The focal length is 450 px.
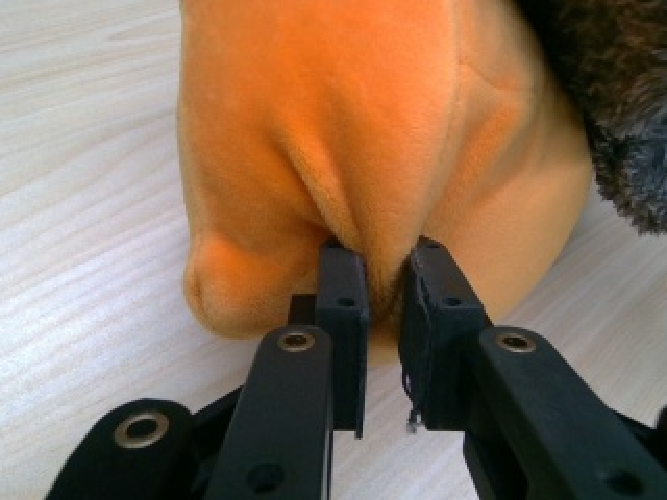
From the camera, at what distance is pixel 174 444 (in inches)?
2.17

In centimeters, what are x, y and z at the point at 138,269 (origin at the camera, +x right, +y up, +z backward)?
(-7.0, -0.7, -16.4)

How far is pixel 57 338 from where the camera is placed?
147mm

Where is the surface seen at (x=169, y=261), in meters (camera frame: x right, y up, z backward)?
(-0.060, -0.004, -0.168)

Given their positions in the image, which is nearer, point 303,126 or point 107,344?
point 303,126

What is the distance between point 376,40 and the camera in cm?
10.0

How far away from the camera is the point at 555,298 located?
0.19 m

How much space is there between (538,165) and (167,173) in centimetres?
14.0

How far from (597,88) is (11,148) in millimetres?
205

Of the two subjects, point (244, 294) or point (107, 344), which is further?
point (107, 344)

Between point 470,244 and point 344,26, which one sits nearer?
point 344,26

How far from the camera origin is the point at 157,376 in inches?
5.78

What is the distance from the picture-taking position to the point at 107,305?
0.15 metres

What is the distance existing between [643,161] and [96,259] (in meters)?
0.18

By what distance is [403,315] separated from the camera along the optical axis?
99 millimetres

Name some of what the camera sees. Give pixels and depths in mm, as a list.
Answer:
- orange plush (357, 136): 105 mm

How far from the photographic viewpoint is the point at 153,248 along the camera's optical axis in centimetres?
16.9

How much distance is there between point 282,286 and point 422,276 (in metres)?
0.04
